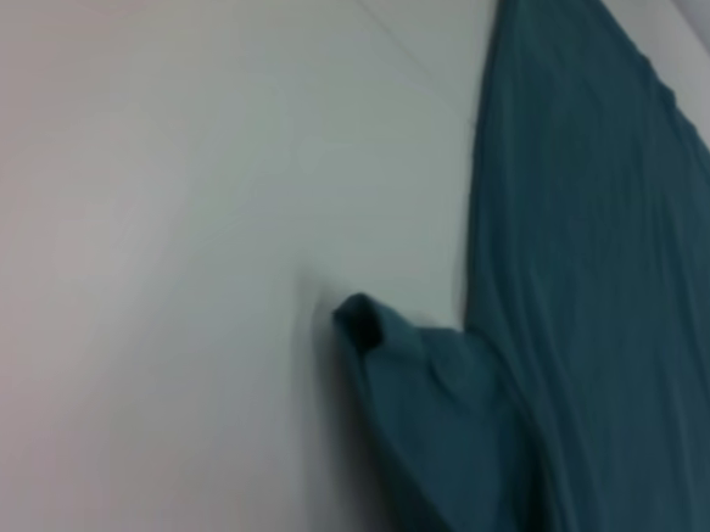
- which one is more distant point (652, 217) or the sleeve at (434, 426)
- point (652, 217)
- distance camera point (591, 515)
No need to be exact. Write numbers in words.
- two hundred eighty millimetres
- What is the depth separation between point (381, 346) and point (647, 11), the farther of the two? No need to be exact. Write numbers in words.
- five hundred fourteen millimetres
